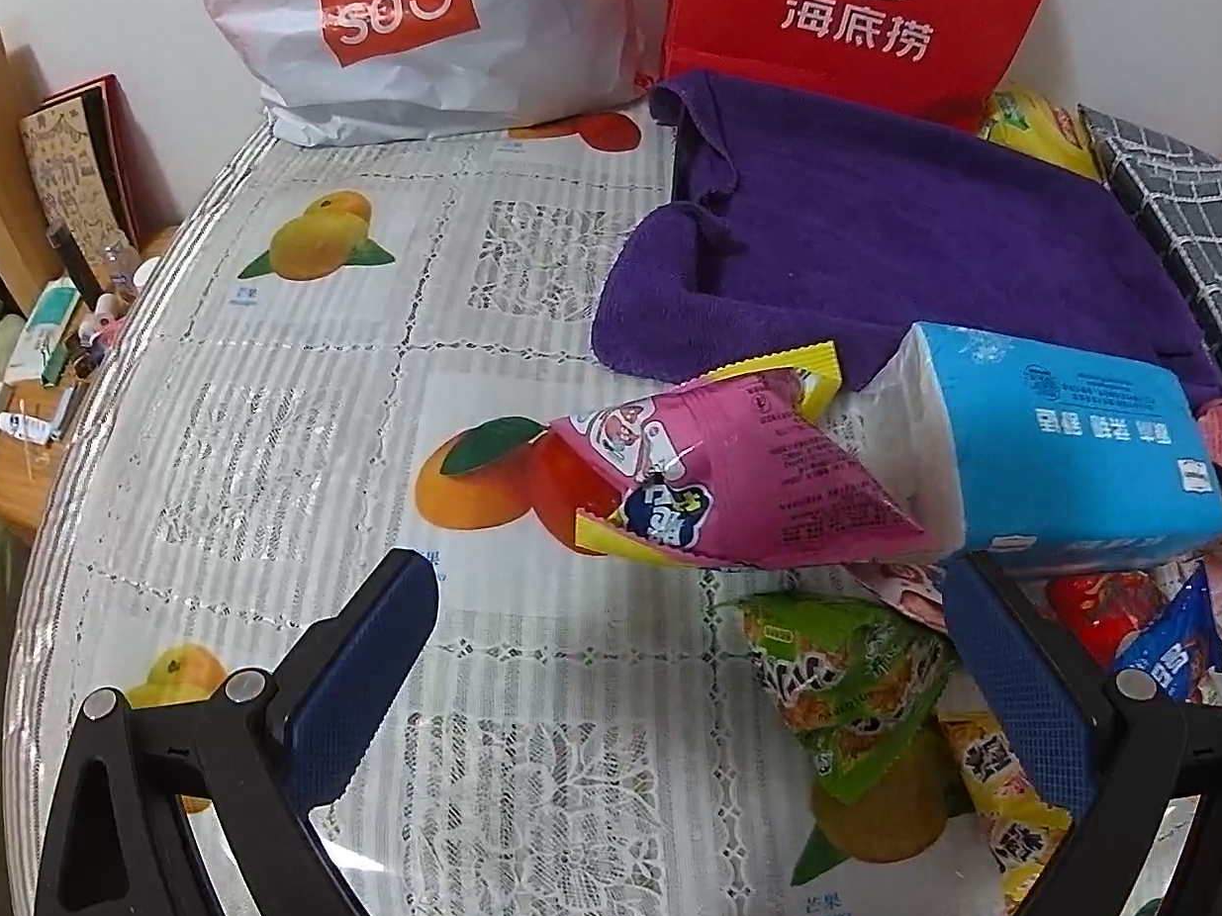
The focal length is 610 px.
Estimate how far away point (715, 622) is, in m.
0.190
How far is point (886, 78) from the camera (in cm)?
34.5
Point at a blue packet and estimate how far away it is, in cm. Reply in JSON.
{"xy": [1177, 647], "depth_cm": 15.4}
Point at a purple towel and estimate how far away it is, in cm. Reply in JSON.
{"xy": [820, 219], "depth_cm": 32.4}
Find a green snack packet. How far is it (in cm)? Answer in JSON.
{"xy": [853, 674], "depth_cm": 14.2}
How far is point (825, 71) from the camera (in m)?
0.345
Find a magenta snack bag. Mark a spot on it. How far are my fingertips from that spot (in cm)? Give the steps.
Where the fingertips would meet: pixel (690, 540), depth ≈ 13.1 cm
Magenta snack bag: pixel (721, 473), depth ≈ 15.9 cm
Ahead = object depth - fingertip depth = 15.9 - 13.1 = 2.8 cm
Right of the fingertips ≈ 0.8 cm
Down from the fingertips ≈ -1.1 cm
Straight-line distance = √(ahead² + right² + down²) = √(2.8² + 0.8² + (-1.1)²) = 3.1 cm
